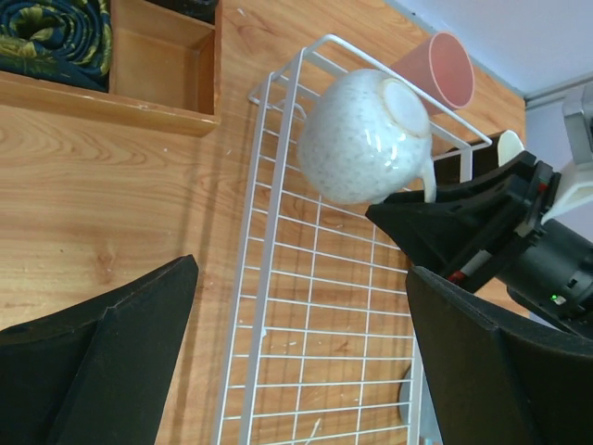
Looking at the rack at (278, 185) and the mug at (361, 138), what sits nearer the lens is the mug.
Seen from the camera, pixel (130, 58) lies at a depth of 32 cm.
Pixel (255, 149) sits 37 cm from the camera.
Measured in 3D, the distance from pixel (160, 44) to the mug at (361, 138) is 23 cm.
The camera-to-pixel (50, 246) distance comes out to 28 cm.
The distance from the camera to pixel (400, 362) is 50 cm.
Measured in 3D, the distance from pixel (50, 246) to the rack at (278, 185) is 19 cm.
